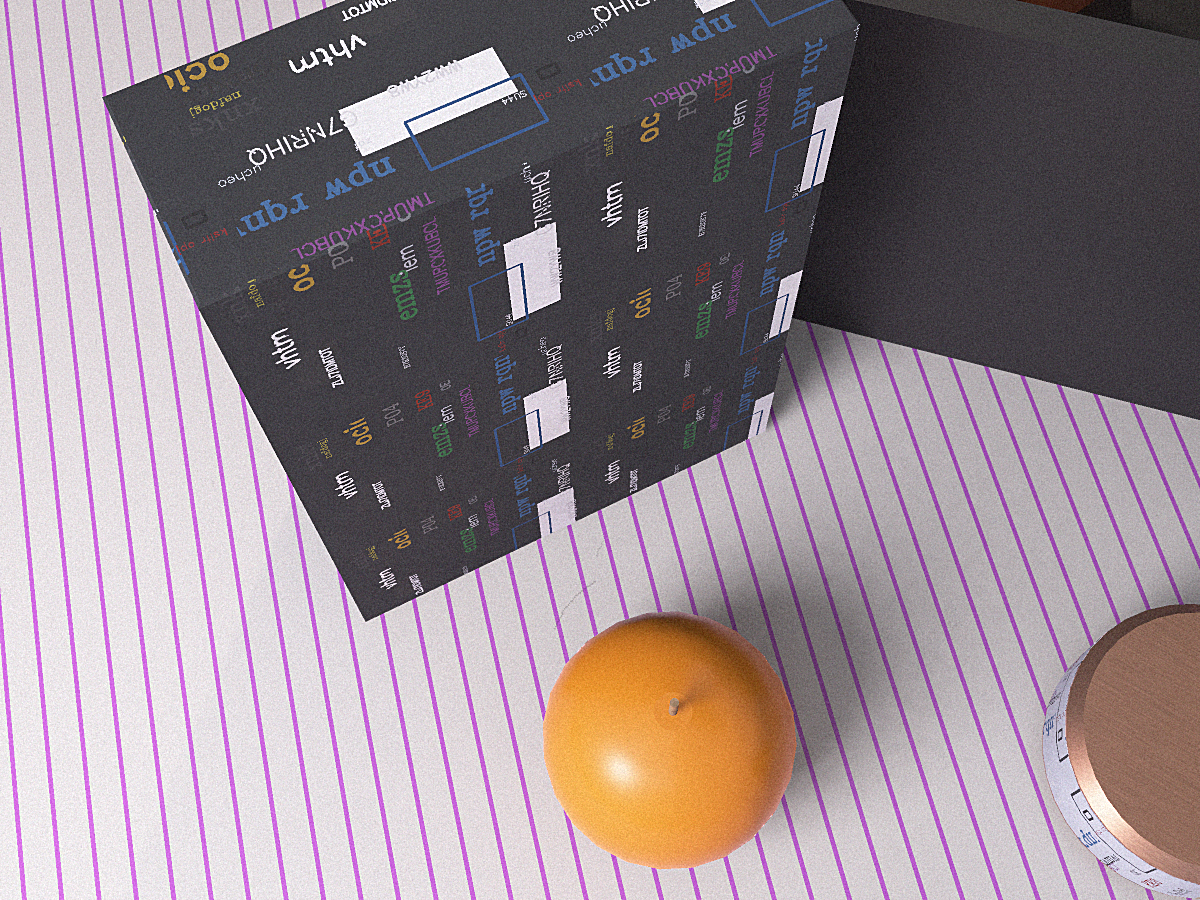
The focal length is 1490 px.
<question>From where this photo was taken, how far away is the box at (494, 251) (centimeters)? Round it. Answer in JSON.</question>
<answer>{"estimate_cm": 33}</answer>
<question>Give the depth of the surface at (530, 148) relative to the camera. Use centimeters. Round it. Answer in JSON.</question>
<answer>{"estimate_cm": 31}</answer>
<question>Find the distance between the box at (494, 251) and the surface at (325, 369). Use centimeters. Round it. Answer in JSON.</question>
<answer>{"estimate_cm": 5}</answer>
